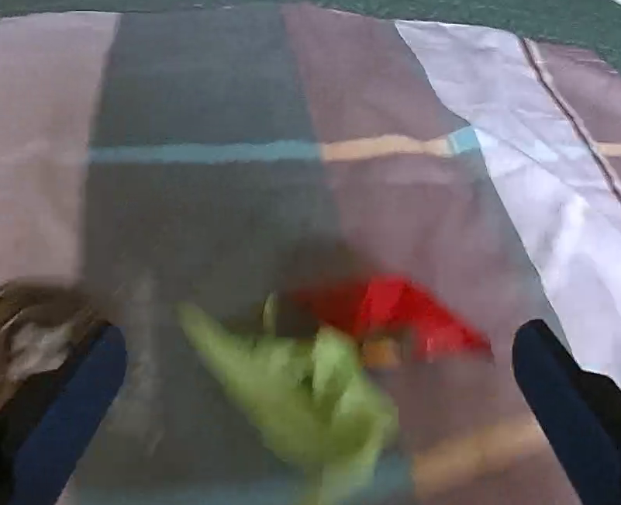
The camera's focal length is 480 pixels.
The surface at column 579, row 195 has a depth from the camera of 33.9 cm.
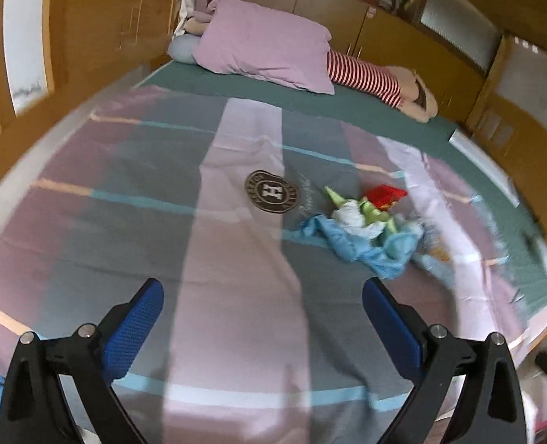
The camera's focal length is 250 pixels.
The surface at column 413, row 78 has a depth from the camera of 90.9 cm.
